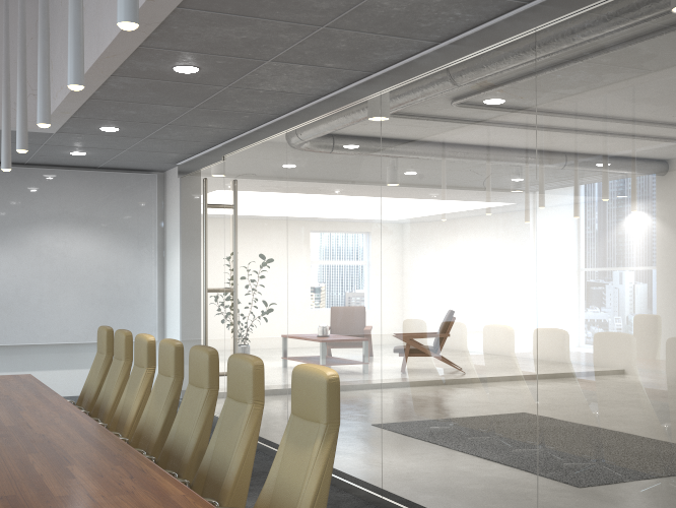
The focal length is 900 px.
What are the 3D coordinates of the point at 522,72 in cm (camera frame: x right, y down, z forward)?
(115, -113, 563)

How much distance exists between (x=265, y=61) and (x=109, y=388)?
318 centimetres

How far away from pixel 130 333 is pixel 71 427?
2.13 metres

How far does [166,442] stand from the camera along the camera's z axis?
5884mm

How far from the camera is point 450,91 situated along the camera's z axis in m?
6.38

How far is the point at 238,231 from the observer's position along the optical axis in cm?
1045

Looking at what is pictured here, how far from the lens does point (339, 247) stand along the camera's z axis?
7.98m

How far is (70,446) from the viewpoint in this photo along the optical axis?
5016mm

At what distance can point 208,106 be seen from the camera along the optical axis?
8643mm

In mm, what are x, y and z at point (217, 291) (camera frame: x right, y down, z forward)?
(-1476, 456, 11049)

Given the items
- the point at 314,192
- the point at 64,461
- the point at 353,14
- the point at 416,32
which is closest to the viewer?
the point at 64,461

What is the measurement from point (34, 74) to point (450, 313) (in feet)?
19.2

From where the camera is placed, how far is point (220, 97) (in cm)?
822

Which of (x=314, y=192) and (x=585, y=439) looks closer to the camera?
(x=585, y=439)

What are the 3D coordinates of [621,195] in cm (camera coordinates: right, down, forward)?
(152, -31, 483)

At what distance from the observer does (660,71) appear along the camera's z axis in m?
4.59

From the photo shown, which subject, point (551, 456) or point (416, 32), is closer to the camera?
point (551, 456)

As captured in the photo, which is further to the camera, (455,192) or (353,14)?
(455,192)

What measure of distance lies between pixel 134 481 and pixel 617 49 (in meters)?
3.34

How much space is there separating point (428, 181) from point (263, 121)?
129 inches

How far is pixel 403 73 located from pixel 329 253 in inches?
76.4

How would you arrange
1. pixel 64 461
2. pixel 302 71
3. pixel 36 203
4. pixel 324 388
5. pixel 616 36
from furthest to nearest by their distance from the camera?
pixel 36 203, pixel 302 71, pixel 616 36, pixel 64 461, pixel 324 388

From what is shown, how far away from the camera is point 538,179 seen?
547cm
